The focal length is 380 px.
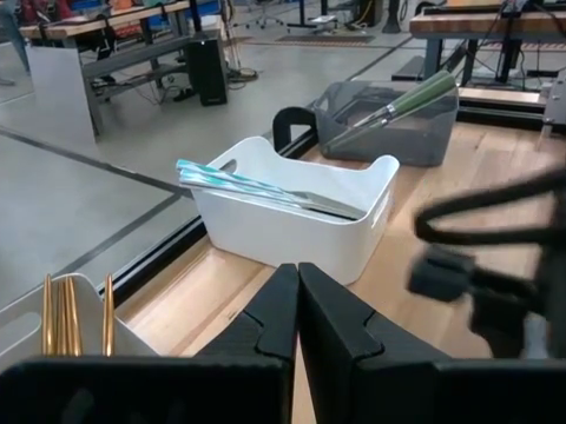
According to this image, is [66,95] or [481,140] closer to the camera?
[481,140]

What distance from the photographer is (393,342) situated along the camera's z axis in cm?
6.3

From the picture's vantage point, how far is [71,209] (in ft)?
7.354

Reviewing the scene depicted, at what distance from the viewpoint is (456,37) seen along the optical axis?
4.991ft

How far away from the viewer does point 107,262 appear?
1.794 meters

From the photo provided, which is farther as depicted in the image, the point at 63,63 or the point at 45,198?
the point at 63,63

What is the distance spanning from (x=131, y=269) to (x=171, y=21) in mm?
4101

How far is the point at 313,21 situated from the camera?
510.6 centimetres

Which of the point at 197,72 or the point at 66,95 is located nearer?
the point at 66,95

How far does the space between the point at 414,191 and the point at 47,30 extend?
145.10 inches

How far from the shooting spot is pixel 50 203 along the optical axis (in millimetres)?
2319

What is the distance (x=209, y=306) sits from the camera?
0.362 meters

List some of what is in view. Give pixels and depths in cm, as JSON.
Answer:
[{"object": "gold handles", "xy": [68, 317], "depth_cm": 26.8}]

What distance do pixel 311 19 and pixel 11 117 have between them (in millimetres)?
3882

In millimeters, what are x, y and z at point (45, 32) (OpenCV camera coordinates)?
(-2012, -1522, 3132)

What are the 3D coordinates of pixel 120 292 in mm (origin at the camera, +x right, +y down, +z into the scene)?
(-162, 81, 371)

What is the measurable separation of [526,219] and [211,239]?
350mm

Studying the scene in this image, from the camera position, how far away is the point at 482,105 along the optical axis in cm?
68.4
